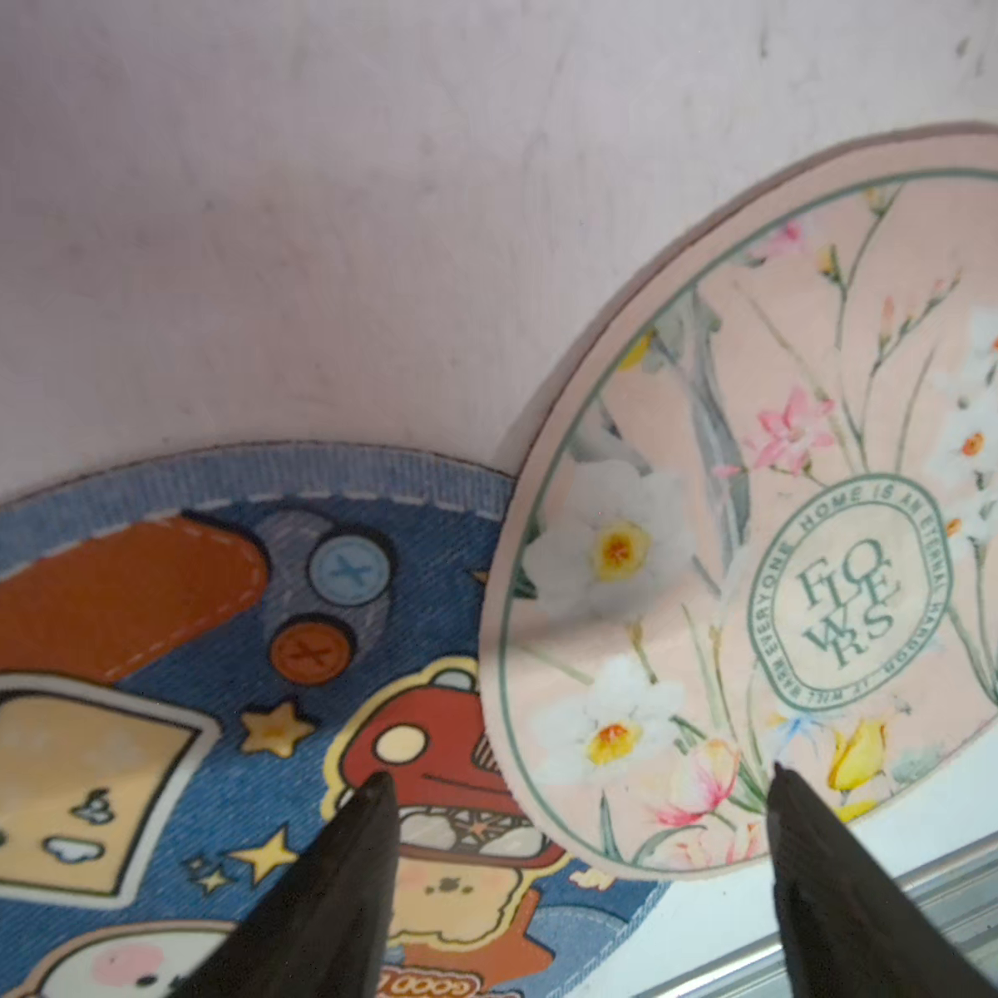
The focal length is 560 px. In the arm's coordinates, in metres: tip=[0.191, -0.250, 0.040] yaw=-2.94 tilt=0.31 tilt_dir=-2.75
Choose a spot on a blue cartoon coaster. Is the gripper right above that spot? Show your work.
Blue cartoon coaster: pixel (84, 722)
Going straight down, the gripper lands at: (536, 695)
Error right in the picture ≈ -0.077 m
Error up in the picture ≈ 0.015 m, ignoring height (the point only appears below the landing spot because of the viewpoint)
Picture right, in the arm's axes = (cos(yaw), sin(yaw)) = (cos(-2.94), sin(-2.94)) = (-0.980, -0.200)
Picture up, in the arm's axes = (-sin(yaw), cos(yaw)) = (0.200, -0.980)
Move = error right × picture right + error up × picture up = -0.077 × (-0.980, -0.200) + 0.015 × (0.200, -0.980) = (0.078, 0.001) m
New position = tip + move = (0.191, -0.250) + (0.078, 0.001) = (0.269, -0.249) m
Length of the move = √(0.078² + 0.001²) = 0.078 m
Lined up (within 0.02 m)? 0.078 ≥ 0.02, so no
